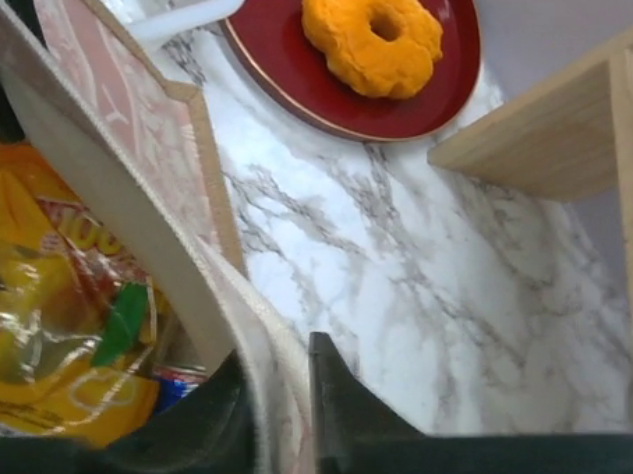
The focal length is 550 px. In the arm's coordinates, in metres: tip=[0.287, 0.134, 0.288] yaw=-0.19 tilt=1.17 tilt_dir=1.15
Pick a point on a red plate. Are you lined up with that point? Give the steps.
Red plate: at (283, 69)
Where the gripper would land if lowered vertically: (148, 379)
Gap right in the image: about 0.117 m
Gap up in the image: about 0.278 m
Image right, in the arm's axes = (cos(yaw), sin(yaw)) = (cos(-0.19), sin(-0.19)) = (0.982, -0.189)
Image up, in the arm's axes = (-sin(yaw), cos(yaw)) = (0.189, 0.982)
Move = gap right * image right + gap up * image up = 0.117 * (0.982, -0.189) + 0.278 * (0.189, 0.982) = (0.167, 0.251) m
Target = tip + move = (0.287, 0.134) + (0.167, 0.251) = (0.454, 0.385) m
Distance to move = sqrt(0.167^2 + 0.251^2) = 0.301 m
Lined up (within 0.02 m)? 0.301 >= 0.02, so no
